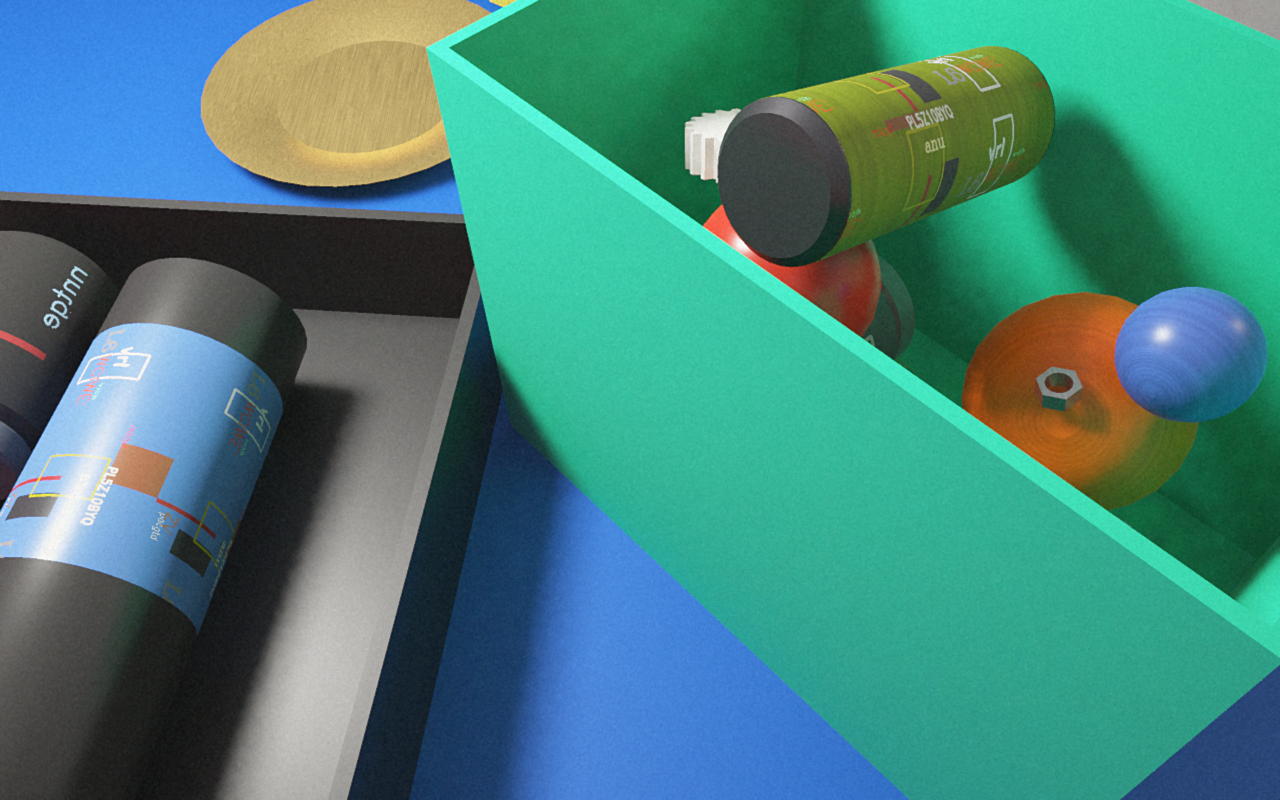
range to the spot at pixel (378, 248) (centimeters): 52.6
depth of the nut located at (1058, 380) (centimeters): 35.0
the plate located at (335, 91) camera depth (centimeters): 68.8
